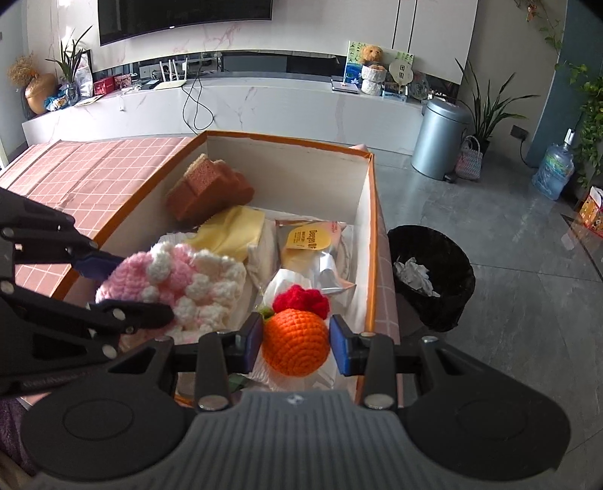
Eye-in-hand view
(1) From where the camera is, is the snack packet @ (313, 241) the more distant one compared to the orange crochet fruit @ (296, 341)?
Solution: yes
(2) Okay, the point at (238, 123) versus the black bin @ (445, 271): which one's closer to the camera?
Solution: the black bin @ (445, 271)
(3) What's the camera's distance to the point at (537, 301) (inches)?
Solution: approx. 33.0 inches
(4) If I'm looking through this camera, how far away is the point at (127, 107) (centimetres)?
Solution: approx. 137.7 centimetres
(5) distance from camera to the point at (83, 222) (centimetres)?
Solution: approx. 36.1 centimetres
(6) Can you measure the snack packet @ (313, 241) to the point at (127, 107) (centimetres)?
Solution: approx. 179.1 centimetres
